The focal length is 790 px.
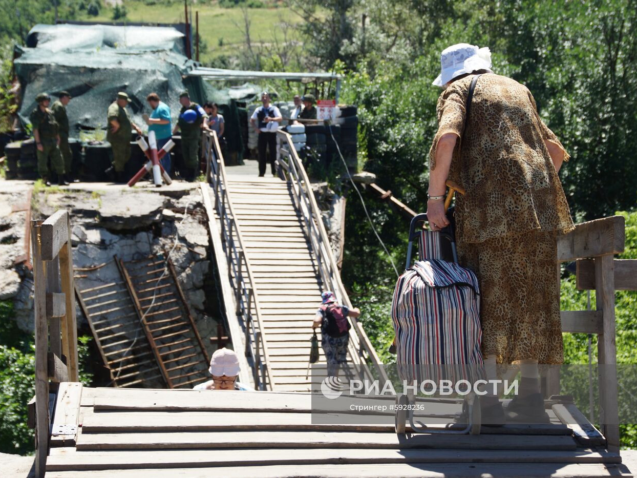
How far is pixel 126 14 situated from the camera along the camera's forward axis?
2512 inches

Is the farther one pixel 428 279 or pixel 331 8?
pixel 331 8

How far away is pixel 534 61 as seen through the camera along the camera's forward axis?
19.0 m

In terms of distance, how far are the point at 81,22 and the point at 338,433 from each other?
2056 centimetres

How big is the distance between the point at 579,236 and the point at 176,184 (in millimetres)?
10971

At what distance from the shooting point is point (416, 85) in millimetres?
19570

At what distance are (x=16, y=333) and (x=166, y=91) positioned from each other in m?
6.88

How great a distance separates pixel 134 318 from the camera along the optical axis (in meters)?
13.0

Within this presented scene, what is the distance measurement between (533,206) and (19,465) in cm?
285

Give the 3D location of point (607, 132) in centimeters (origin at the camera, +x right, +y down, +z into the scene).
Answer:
(630, -232, 1726)

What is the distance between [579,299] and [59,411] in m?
9.16

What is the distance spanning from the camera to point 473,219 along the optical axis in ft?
13.1

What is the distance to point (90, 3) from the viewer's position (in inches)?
2611

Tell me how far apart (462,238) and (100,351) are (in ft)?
31.1

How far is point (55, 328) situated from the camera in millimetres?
4175

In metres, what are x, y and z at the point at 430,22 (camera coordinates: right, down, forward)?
(4.11, -7.94, 29.01)

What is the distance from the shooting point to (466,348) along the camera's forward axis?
152 inches

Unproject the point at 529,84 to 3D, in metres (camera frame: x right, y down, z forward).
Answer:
(4.99, -3.65, 18.73)

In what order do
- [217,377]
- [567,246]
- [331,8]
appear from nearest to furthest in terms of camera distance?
[567,246]
[217,377]
[331,8]

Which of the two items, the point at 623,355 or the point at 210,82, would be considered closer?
the point at 623,355

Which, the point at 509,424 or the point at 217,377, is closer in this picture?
the point at 509,424

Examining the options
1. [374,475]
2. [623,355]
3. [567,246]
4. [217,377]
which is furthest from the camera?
[623,355]

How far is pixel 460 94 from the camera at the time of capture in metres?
4.07
